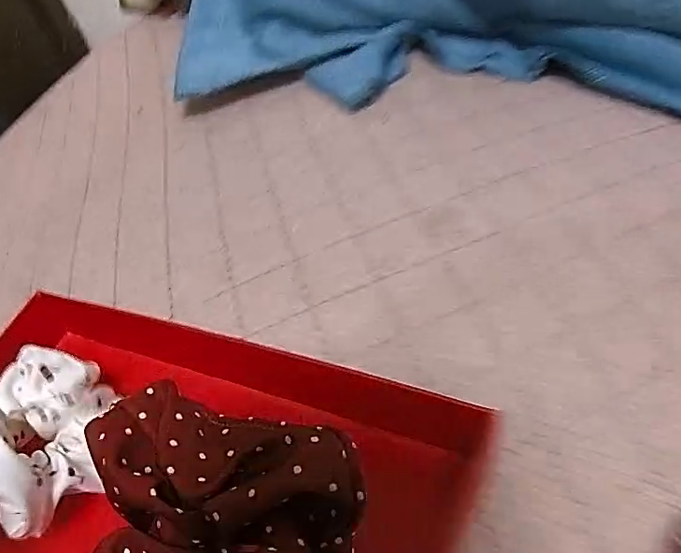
How far does pixel [529, 360] lie from the point of view of this shot? Give it in millimetres.
223 mm
Estimate depth: pixel [456, 311]. Give it in millimetres.
248 mm
From where this photo was taken, how far away is pixel [588, 391]? Give it in millimetres.
207 mm
Which one's nearer, pixel [35, 138] or pixel [445, 461]?
pixel [445, 461]
What's the depth of pixel [401, 339] in this frame? Give it in millimetres.
243 mm
Check: pixel [578, 404] nearer than 160 mm to camera? (Y/N)
N
